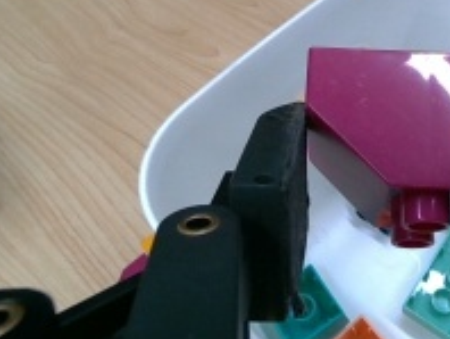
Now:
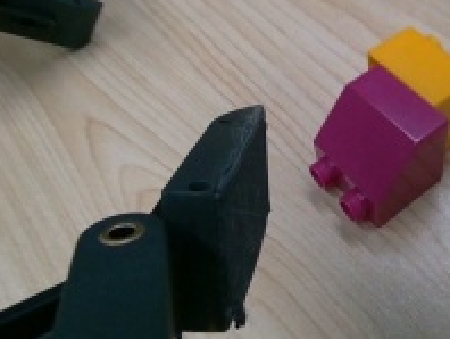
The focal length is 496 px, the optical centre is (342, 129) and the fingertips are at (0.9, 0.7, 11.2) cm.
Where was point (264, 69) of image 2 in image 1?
[95, 235]
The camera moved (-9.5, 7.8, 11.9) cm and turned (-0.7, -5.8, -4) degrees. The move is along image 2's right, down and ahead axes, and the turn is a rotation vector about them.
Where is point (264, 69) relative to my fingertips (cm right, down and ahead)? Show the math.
Match in image 1: (95, 235)
Lens distortion: small
Corrected for the turn = (95, 235) rotated by (0.7, 5.8, 4) degrees = (149, 209)
Parallax in y = 209 - 69 = 140 px
Pixels from centre = 209 - 129 = 80 px
Depth = (focal length * move down - pixels from centre * move ahead) / parallax = (496 * 7.8 - 80 * 11.9) / 140 = (3868.8 - 952) / 140 = 2916.8 / 140 = 20.8 cm
Right of the camera = (x - centre x) * depth / focal length = (264 - 342) * 20.8 / 496 = -3.3 cm
Down from the camera = (y - centre y) * depth / focal length = (69 - 129) * 20.8 / 496 = -2.5 cm
Offset = (right, down, depth) - fingertips = (-3.3, -2.5, 20.8) - (0.9, 0.7, 11.2) = (-4.2, -3.2, 9.6) cm
If I closed now, would that point be between the fingertips? no
